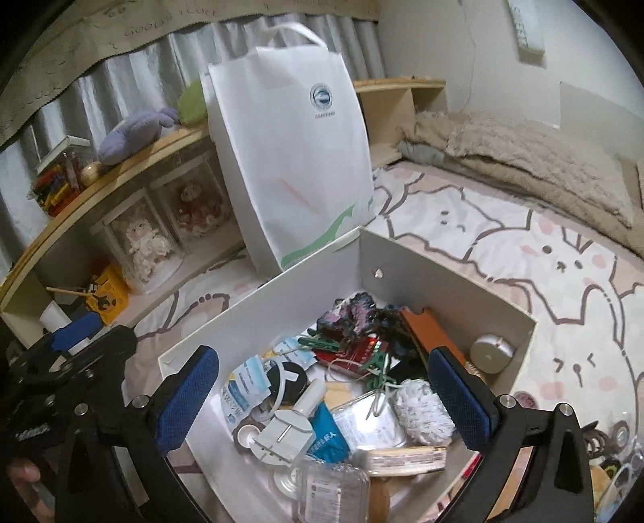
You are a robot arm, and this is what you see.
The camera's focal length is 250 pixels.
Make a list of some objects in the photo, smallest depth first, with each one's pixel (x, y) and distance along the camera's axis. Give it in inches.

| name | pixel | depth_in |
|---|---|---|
| blue packet | [329, 445] | 7.8 |
| white string ball | [421, 411] | 8.0 |
| clear plastic container | [368, 422] | 9.0 |
| white round tape roll | [243, 435] | 9.0 |
| green clothespin | [378, 382] | 9.9 |
| green clothespin | [378, 360] | 10.7 |
| green clothespin | [331, 346] | 11.6 |
| white shopping bag | [287, 129] | 11.8 |
| white storage box | [361, 259] | 14.5 |
| clear plastic container | [134, 233] | 17.5 |
| clear plastic container | [194, 203] | 21.7 |

